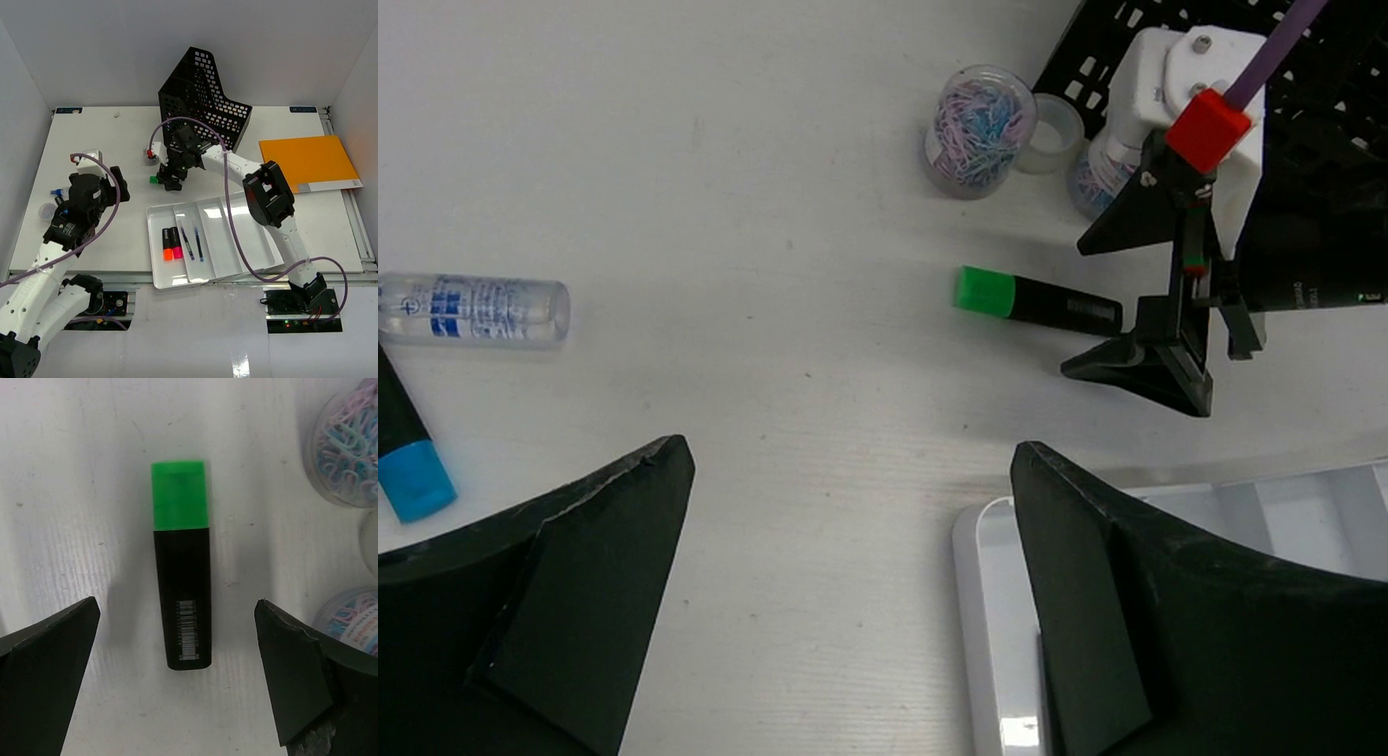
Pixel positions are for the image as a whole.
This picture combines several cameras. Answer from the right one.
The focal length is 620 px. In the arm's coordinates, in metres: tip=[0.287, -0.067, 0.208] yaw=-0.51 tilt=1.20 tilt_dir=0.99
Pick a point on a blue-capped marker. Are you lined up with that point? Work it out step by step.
Blue-capped marker: pixel (410, 459)
Where the gripper would land if it went straight down: (792, 523)
Gap right in the image ≈ -0.183 m
Gap up in the image ≈ 0.025 m
Image right, in the arm's axes = (cos(yaw), sin(yaw)) = (cos(-0.51), sin(-0.51)) = (0.873, -0.488)
Image up, in the arm's axes = (-sin(yaw), cos(yaw)) = (0.488, 0.873)
Move = gap right · image right + gap up · image up = -0.183 · (0.873, -0.488) + 0.025 · (0.488, 0.873) = (-0.148, 0.111) m
Goal = tip + move = (0.287, -0.067) + (-0.148, 0.111) = (0.139, 0.044) m
Length of the move = √((-0.148)² + 0.111²) = 0.185 m
Lined up (within 0.02 m)? 0.185 ≥ 0.02, so no
